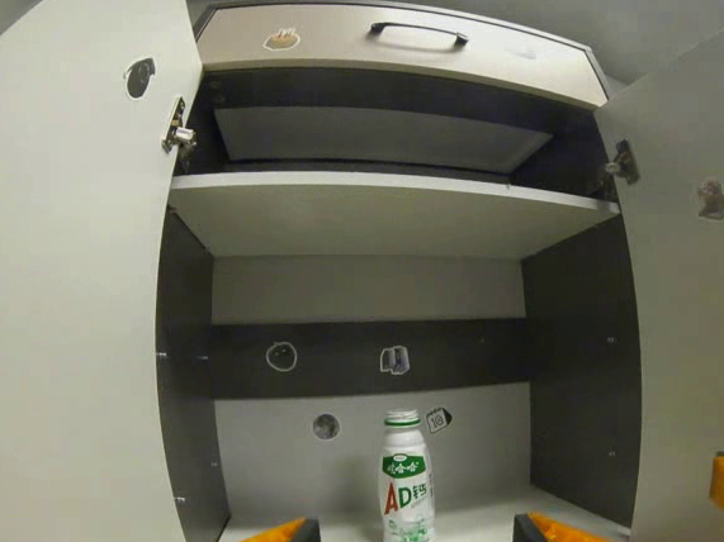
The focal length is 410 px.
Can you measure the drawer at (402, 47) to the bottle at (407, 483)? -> 57.7 cm
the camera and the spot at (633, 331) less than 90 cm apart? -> yep
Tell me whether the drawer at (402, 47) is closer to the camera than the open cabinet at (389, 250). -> yep
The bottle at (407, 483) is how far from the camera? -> 38.0 cm
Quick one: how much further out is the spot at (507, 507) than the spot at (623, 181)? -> 7.4 cm
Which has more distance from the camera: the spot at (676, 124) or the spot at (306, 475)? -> the spot at (306, 475)
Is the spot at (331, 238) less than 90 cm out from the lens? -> yep
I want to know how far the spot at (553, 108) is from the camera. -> 47.1 cm
